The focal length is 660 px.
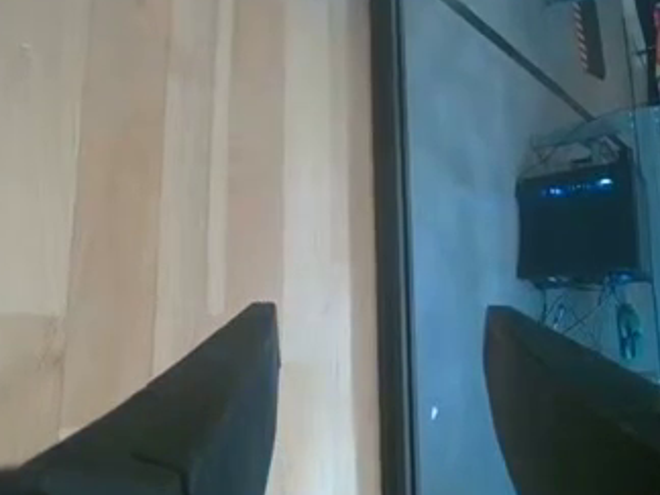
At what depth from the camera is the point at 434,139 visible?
2447 mm

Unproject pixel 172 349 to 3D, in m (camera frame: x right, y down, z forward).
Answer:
(-0.079, 0.051, 0.334)

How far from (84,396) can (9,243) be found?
74 mm

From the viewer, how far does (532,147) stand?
3250 millimetres

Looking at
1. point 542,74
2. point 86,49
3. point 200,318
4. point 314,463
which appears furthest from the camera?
point 542,74

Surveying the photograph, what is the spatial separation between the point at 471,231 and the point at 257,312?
2578 mm

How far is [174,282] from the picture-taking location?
34.0 centimetres

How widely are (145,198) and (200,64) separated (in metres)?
0.091

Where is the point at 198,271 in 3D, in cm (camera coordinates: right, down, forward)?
(-7.0, 1.3, 35.3)

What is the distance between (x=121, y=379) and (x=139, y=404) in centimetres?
25.4

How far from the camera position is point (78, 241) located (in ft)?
0.984

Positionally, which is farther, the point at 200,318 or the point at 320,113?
the point at 320,113

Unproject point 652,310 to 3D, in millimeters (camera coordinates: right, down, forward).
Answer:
(1405, 274, 2882)

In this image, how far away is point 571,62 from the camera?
12.610 feet

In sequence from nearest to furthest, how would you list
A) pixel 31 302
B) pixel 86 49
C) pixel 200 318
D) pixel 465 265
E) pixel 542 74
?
pixel 31 302 → pixel 86 49 → pixel 200 318 → pixel 465 265 → pixel 542 74

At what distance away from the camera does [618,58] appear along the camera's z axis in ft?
15.324

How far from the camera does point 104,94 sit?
320mm

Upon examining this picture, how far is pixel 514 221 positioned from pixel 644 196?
0.571 meters

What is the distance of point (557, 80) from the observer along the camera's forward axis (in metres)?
3.612

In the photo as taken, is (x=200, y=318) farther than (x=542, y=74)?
No

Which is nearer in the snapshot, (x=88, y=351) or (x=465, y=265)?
(x=88, y=351)

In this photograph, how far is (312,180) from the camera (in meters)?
0.440

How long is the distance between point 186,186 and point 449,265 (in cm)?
214.0
